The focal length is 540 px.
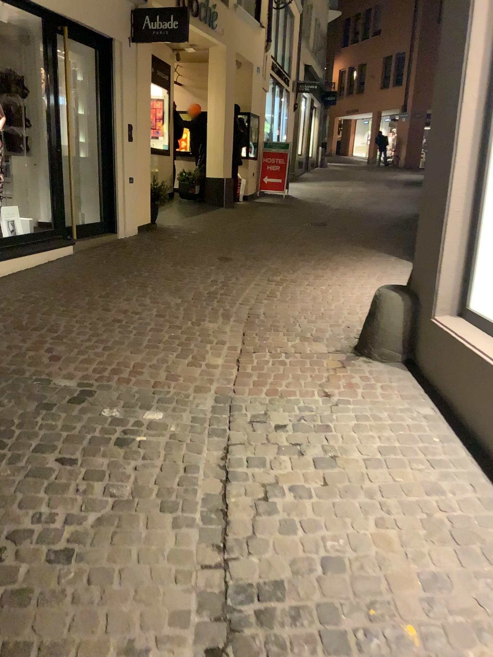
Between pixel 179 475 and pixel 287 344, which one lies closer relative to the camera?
pixel 179 475

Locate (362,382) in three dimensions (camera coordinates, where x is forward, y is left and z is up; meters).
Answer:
(3.23, -0.69, -0.36)

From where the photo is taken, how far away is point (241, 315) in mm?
4352

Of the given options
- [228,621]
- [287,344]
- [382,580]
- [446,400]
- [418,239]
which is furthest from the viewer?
[287,344]

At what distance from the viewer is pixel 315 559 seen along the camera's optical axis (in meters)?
1.87

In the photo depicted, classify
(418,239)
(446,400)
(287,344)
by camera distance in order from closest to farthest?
(446,400) → (418,239) → (287,344)

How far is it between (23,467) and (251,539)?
1.00 m

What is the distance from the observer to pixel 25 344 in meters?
3.51

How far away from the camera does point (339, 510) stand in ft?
6.96

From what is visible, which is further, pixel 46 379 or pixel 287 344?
pixel 287 344

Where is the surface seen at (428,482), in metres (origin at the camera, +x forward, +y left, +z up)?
(2.30, -0.77, -0.68)

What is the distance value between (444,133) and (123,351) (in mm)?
2346

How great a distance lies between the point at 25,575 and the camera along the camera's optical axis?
1732 millimetres

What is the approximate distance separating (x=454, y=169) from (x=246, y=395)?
1696 mm

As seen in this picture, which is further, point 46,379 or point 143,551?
point 46,379

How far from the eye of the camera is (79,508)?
2045 millimetres

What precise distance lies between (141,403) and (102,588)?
4.10 feet

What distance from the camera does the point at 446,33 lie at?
309 cm

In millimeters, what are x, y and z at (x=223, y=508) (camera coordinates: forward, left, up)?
(2127, 86, -730)

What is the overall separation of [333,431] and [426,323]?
3.33ft

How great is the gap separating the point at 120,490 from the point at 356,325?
2.53m

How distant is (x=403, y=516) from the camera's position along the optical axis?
210cm

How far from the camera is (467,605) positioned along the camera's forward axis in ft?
5.55
